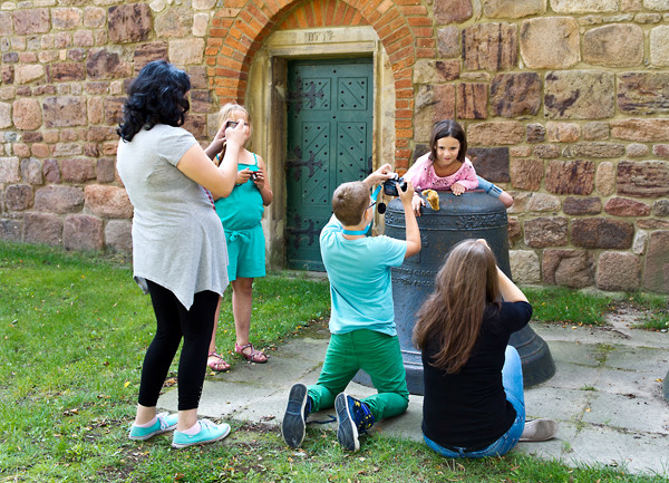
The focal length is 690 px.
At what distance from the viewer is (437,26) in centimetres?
673

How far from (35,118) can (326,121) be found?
4.01m

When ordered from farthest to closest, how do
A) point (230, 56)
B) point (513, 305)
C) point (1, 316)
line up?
point (230, 56) → point (1, 316) → point (513, 305)

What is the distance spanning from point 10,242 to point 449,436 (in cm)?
790

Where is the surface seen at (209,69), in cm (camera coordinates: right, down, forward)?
(-142, -194, 779)

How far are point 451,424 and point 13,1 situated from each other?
8.50 meters

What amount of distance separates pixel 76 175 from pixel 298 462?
676cm

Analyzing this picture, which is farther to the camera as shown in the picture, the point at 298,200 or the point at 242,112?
the point at 298,200

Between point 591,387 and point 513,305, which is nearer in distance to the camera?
point 513,305

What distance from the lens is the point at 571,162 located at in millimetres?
6422

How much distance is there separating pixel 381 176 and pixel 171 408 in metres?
1.72

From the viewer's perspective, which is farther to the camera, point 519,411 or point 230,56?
point 230,56

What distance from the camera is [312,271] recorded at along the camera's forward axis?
7988mm

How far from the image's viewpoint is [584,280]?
6500 millimetres

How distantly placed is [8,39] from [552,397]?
27.3 ft

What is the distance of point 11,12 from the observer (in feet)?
29.3

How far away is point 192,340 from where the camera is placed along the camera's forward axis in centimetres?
318

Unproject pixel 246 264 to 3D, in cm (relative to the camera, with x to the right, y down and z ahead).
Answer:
(-57, 15, 446)

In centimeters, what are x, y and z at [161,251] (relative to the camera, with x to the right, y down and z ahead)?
(-78, 4, 309)

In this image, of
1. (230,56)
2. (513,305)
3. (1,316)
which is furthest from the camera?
(230,56)

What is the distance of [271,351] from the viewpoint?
16.2 ft

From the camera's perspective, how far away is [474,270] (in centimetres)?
290

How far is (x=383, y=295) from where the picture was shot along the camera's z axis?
3365mm
